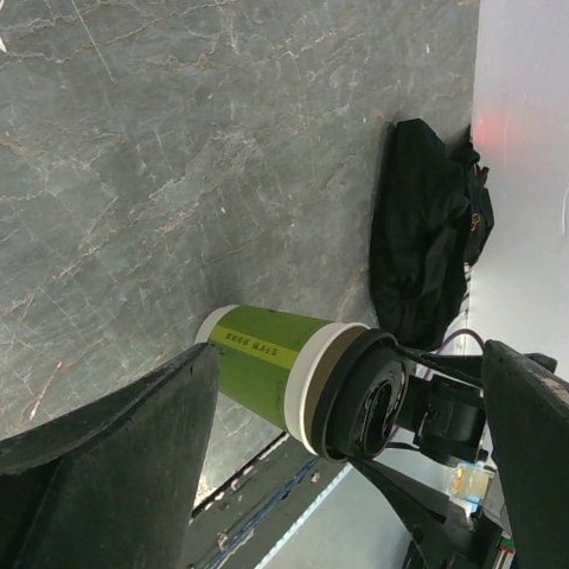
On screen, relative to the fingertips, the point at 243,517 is lower.
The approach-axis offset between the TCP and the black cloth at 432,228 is 308 mm.
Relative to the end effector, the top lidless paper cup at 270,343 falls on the left.
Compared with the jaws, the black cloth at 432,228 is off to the right.
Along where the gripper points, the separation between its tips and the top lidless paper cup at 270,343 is 99 mm.
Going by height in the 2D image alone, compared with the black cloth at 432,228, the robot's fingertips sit lower.
